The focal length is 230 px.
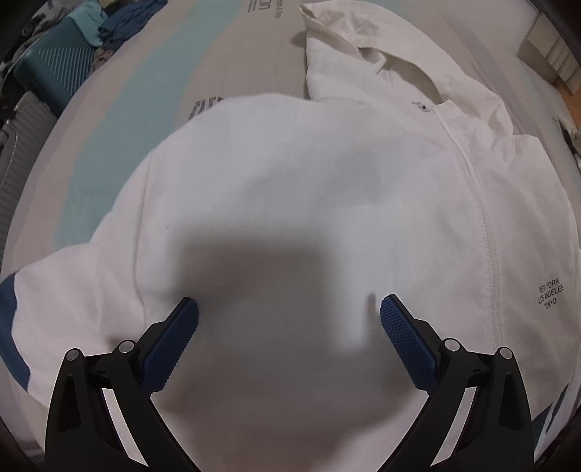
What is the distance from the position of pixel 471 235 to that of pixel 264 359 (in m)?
0.154

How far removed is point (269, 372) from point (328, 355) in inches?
1.35

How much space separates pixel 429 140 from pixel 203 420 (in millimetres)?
256

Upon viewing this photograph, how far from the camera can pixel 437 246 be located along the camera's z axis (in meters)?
0.111

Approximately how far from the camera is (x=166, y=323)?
8.2cm

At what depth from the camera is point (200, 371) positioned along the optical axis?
0.108 metres

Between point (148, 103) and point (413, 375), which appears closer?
point (413, 375)

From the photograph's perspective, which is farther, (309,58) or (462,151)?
(309,58)

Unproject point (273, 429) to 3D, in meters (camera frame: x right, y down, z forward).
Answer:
(-0.011, 0.118, 0.098)

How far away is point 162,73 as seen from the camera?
0.731 feet

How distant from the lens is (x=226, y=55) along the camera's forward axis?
0.735 feet

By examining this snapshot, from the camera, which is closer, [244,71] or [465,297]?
[465,297]

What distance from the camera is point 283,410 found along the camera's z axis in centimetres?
10.2

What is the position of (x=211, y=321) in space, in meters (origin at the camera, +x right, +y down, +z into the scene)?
(-0.044, 0.048, 0.113)

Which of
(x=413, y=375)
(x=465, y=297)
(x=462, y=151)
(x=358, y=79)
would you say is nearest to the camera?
(x=413, y=375)

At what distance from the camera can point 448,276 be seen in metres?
0.106

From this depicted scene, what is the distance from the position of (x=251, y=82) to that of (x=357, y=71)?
0.118 m

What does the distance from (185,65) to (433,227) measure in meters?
0.351

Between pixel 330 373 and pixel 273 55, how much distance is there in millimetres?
327

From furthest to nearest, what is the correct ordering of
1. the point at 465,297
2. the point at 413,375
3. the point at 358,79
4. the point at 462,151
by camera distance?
1. the point at 358,79
2. the point at 462,151
3. the point at 465,297
4. the point at 413,375

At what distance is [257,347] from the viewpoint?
4.39 inches

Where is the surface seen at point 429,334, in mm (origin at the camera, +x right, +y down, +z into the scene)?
(56, 40, 72)

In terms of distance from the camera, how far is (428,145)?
5.35 inches
